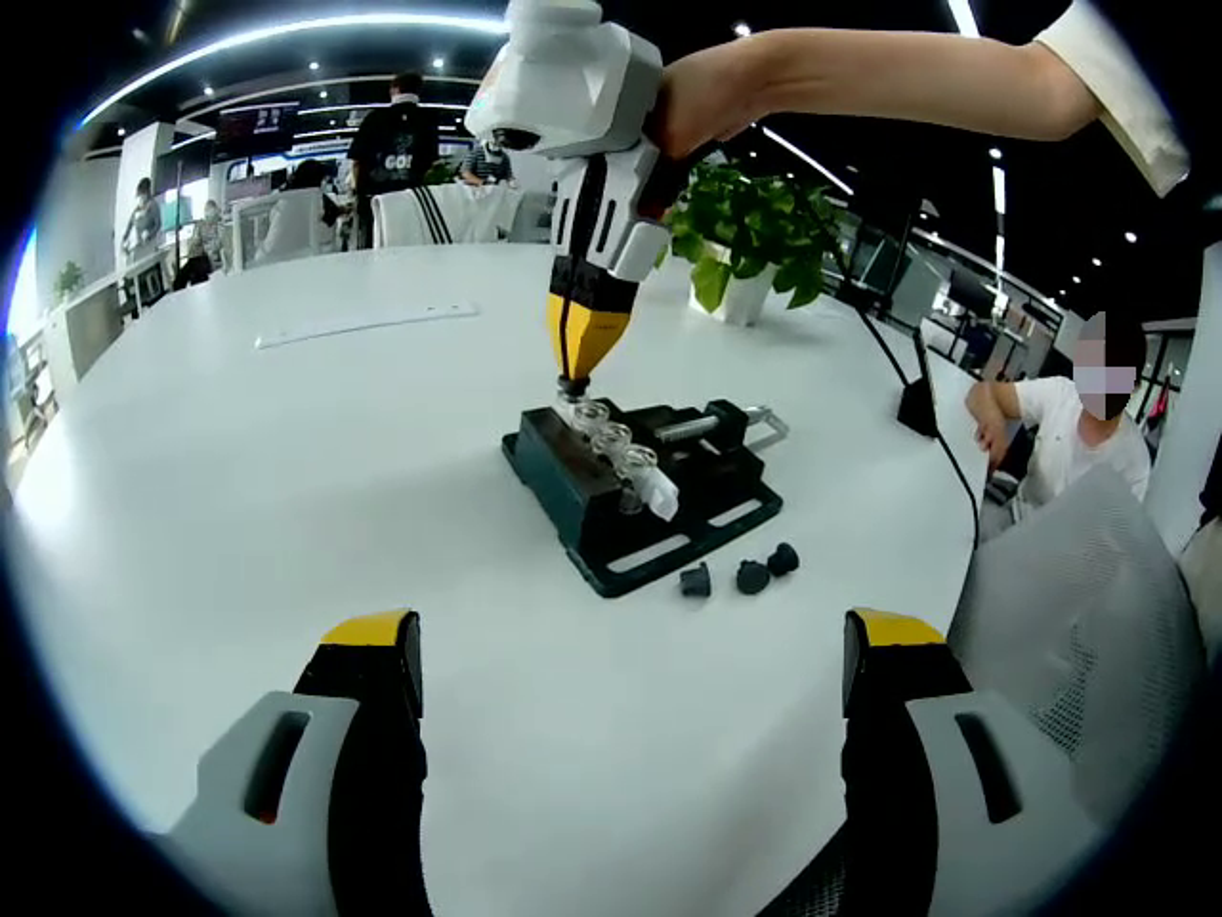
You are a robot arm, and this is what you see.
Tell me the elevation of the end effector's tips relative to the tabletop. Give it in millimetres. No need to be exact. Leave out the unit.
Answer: 56
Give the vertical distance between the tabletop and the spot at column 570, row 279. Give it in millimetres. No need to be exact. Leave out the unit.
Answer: 120
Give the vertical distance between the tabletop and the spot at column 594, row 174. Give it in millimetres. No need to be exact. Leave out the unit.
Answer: 180
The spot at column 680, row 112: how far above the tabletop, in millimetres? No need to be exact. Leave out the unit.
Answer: 217
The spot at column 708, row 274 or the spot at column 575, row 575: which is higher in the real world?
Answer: spot at column 708, row 274
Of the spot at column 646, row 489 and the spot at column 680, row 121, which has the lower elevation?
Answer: spot at column 646, row 489
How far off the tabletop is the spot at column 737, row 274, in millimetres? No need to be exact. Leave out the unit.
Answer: 95
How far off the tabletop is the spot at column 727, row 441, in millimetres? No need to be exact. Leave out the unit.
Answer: 27
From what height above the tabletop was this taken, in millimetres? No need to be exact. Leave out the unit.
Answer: 166
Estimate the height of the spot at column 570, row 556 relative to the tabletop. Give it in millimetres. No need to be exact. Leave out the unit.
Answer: 0
